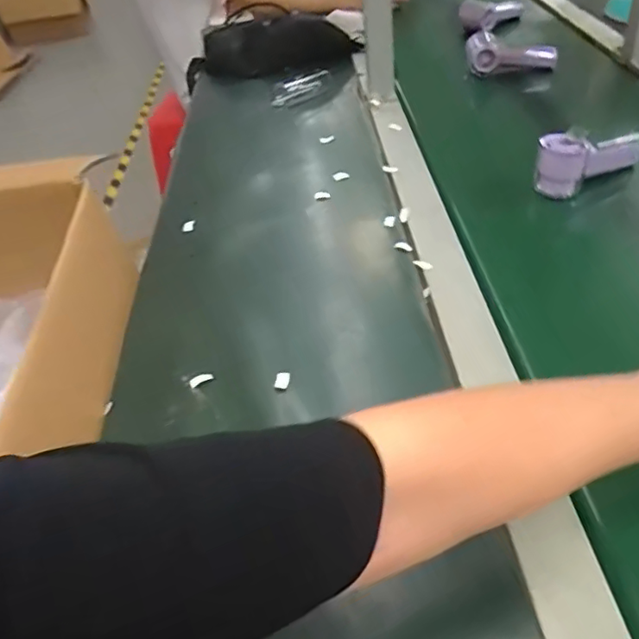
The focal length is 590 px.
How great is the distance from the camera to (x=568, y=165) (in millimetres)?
668

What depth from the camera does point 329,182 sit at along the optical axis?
0.765 meters

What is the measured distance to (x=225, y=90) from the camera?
3.701ft

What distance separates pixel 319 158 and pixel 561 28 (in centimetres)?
73.5

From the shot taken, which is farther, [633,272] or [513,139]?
[513,139]

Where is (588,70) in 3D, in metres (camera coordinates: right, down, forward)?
(0.581, -0.536, 1.225)

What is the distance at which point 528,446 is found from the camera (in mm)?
278

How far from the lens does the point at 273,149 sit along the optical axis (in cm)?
90.3

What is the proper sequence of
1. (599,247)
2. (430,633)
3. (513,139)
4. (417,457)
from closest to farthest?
(417,457) < (430,633) < (599,247) < (513,139)

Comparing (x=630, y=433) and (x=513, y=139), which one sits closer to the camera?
(x=630, y=433)

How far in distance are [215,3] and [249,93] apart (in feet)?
2.416

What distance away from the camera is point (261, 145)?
37.19 inches

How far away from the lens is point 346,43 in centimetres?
118.5

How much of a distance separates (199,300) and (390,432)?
0.497m

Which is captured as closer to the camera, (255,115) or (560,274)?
(560,274)

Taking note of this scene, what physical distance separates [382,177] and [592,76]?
2.510 feet

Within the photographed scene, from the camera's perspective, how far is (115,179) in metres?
2.507

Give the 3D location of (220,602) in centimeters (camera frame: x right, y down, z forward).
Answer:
(-4.0, 11.7, 24.6)

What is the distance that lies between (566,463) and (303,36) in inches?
42.03

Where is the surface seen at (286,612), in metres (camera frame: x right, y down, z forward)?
(-0.013, 0.124, 0.249)

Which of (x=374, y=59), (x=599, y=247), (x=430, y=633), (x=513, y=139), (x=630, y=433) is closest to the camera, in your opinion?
(x=630, y=433)

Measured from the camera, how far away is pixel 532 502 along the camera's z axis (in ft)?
0.967

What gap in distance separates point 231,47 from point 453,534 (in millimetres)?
1095
